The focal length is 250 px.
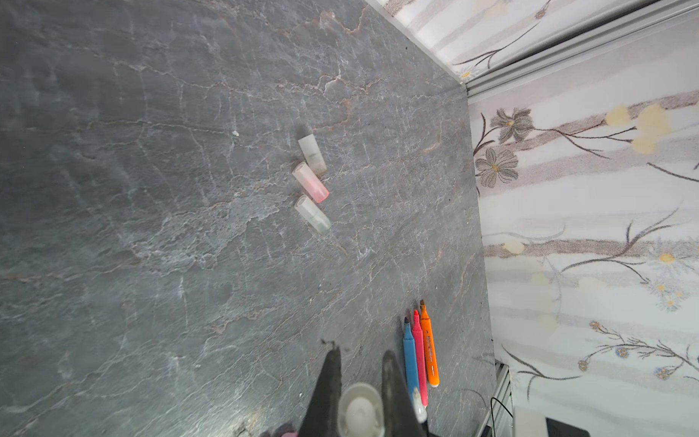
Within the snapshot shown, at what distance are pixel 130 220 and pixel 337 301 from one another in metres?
0.176

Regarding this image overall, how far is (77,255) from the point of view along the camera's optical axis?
5.30 inches

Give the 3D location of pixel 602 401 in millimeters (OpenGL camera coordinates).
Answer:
(588, -397, -565)

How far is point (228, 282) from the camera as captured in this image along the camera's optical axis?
18.5 centimetres

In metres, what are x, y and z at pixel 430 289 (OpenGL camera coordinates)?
(0.131, -0.107, -0.404)

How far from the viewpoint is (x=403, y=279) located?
351 millimetres

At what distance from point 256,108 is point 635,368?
2.805 feet

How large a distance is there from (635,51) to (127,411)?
0.872m

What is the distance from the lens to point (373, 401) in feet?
0.222

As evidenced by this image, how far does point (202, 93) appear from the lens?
0.599ft

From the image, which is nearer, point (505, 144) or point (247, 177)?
point (247, 177)

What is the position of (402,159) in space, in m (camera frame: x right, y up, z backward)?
(0.080, 0.081, -0.373)

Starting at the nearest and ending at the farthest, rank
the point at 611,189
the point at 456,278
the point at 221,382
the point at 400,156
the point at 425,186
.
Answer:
1. the point at 221,382
2. the point at 400,156
3. the point at 425,186
4. the point at 456,278
5. the point at 611,189

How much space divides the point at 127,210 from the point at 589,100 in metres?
0.792

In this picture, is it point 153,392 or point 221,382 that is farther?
point 221,382

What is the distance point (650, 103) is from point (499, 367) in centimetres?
66.0

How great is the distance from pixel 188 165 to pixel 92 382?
0.120m

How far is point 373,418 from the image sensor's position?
63 millimetres

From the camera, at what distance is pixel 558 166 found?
57.9 centimetres

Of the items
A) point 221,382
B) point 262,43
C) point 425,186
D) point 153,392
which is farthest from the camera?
point 425,186

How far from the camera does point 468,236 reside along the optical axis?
1.798ft

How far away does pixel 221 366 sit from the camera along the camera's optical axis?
17.8 cm

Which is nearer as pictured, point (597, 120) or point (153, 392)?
point (153, 392)
